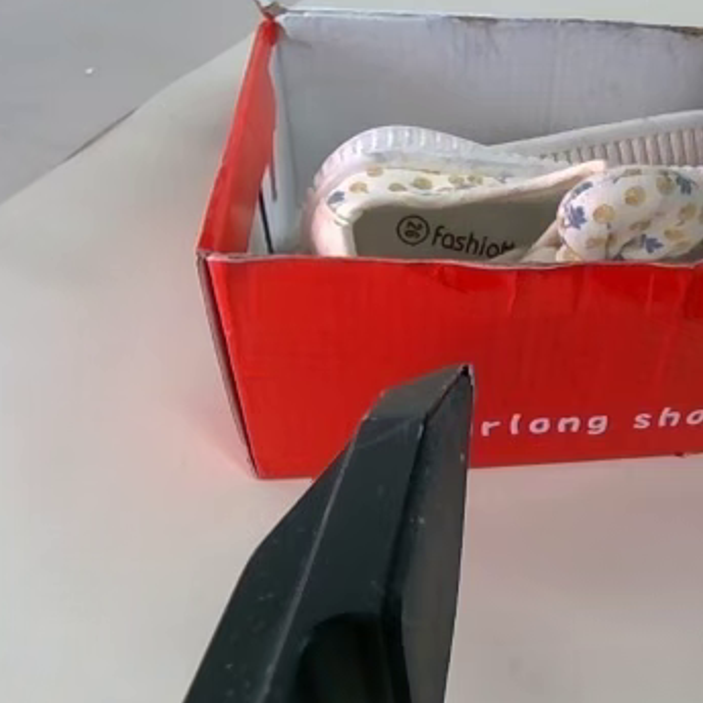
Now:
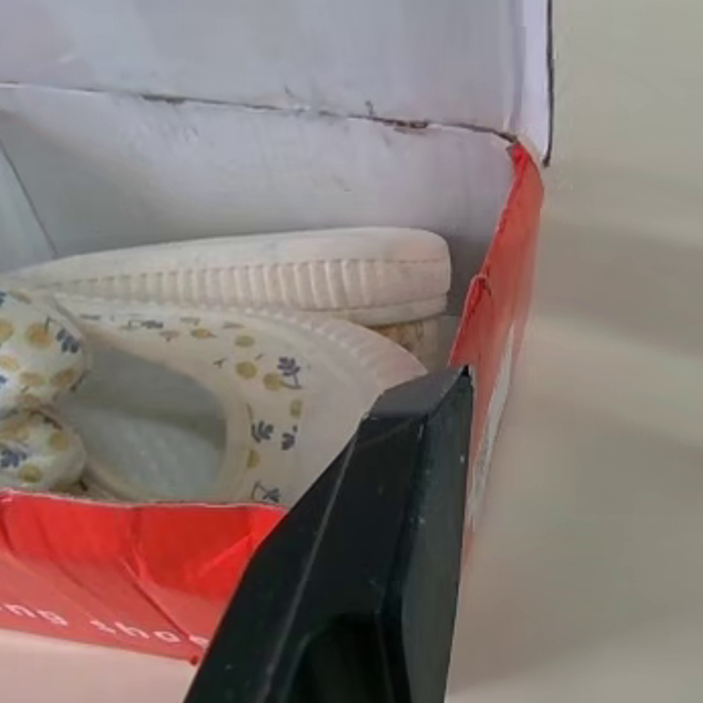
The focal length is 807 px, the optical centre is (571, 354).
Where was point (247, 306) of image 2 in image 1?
moved
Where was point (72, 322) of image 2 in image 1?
moved
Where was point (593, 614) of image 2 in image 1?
[549, 519]
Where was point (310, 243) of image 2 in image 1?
moved
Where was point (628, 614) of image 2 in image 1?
[582, 521]
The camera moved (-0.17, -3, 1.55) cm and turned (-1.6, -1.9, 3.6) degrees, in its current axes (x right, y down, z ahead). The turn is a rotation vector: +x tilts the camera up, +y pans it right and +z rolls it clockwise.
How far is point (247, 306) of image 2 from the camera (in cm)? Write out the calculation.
Match in image 1: it moved, so can't triangulate
Estimated depth ≈ 24.4 cm
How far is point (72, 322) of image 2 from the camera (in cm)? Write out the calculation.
Match in image 1: it moved, so can't triangulate
Estimated depth ≈ 20.2 cm
